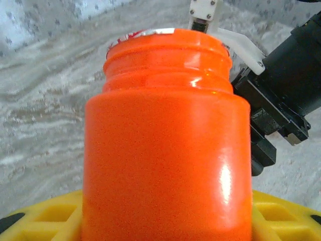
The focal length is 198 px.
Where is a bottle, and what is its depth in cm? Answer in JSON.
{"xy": [168, 145], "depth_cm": 4.3}
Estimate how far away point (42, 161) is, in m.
0.282
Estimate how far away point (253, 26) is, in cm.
52.1
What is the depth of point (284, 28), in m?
0.519
